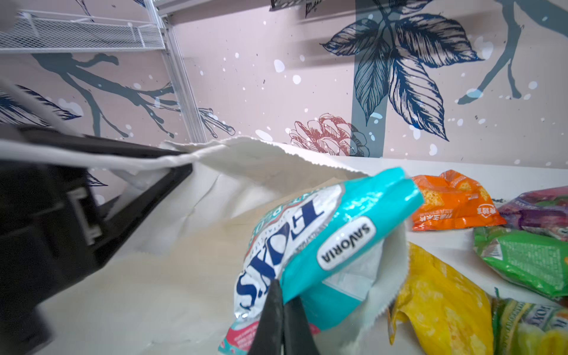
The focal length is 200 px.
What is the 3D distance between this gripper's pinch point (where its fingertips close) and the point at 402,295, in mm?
148

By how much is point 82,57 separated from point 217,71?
0.314m

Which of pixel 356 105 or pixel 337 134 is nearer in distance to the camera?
pixel 356 105

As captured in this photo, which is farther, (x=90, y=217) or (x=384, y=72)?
(x=384, y=72)

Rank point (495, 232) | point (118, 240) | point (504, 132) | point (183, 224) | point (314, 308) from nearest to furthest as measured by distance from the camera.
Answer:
point (314, 308), point (118, 240), point (183, 224), point (495, 232), point (504, 132)

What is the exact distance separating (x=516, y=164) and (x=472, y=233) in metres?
0.304

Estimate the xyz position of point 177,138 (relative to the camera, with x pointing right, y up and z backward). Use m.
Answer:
(-0.368, 0.122, -0.700)

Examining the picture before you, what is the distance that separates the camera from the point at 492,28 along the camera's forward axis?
0.381 metres

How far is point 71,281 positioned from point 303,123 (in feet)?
1.873

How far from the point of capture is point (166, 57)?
62.6 cm

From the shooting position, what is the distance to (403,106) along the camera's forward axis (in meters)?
0.492

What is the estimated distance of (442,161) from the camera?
0.505 m

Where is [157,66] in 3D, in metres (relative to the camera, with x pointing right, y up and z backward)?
(-0.386, 0.314, -0.614)

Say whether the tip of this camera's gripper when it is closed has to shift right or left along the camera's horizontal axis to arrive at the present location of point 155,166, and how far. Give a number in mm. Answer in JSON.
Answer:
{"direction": "left", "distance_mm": 81}

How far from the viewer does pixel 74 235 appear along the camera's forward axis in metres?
0.089

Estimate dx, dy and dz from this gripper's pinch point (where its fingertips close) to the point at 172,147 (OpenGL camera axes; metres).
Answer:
(-0.081, 0.070, -0.050)

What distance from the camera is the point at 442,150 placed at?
49.8 centimetres

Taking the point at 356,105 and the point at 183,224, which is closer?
the point at 183,224

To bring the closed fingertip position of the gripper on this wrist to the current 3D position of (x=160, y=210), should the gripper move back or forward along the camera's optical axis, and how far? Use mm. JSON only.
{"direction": "forward", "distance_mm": 51}

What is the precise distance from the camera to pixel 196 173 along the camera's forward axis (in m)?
0.154

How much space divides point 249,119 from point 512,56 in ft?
2.055

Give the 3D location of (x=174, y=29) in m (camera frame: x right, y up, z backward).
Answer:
(-0.330, 0.418, -0.610)

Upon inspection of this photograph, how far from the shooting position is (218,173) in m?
0.159

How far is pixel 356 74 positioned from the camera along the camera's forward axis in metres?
0.501

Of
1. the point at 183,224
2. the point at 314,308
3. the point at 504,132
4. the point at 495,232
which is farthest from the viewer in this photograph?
the point at 504,132

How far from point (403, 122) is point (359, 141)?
112 mm

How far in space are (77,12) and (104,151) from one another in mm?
596
